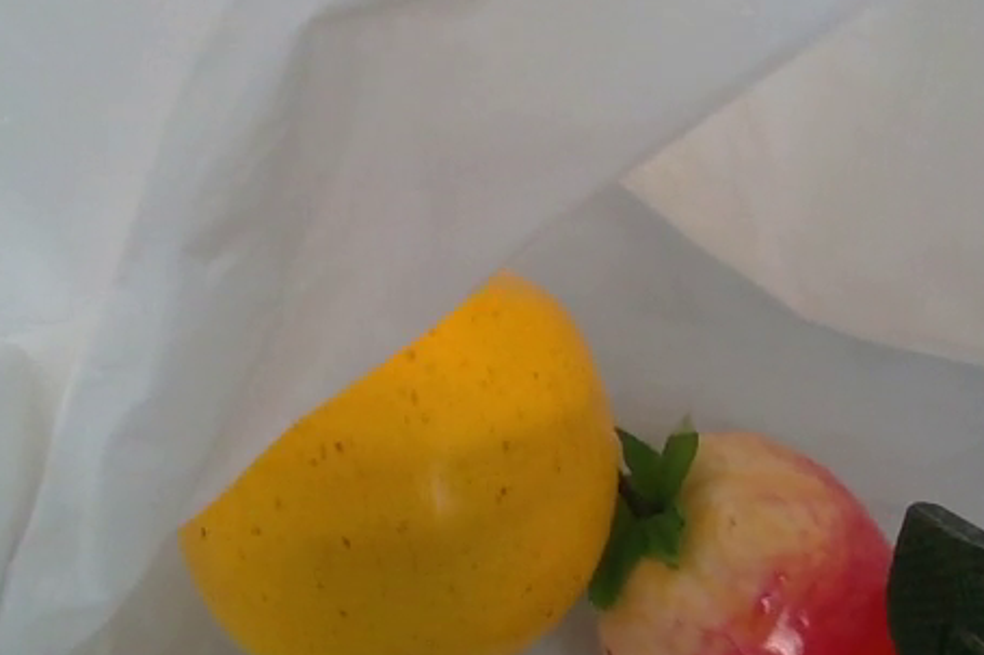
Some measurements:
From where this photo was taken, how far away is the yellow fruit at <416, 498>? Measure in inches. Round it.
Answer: approximately 5 inches
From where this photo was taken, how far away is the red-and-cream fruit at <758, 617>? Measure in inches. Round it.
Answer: approximately 6 inches
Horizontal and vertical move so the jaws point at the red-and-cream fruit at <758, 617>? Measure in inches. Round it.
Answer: 2 inches right; 2 inches down
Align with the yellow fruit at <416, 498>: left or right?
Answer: left
